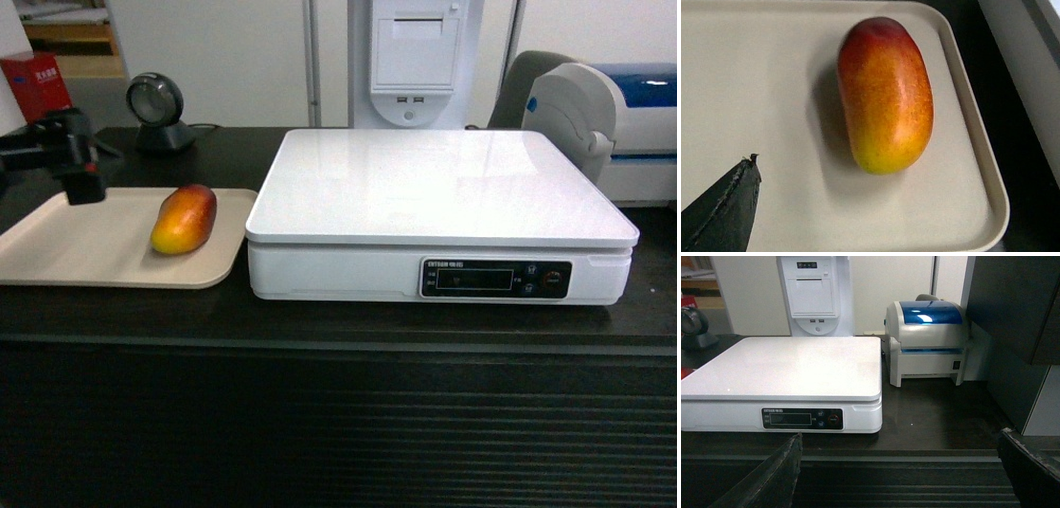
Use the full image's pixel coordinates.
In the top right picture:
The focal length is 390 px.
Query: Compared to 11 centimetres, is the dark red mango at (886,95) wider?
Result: No
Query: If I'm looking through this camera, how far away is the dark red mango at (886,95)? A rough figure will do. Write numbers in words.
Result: Twenty-two centimetres
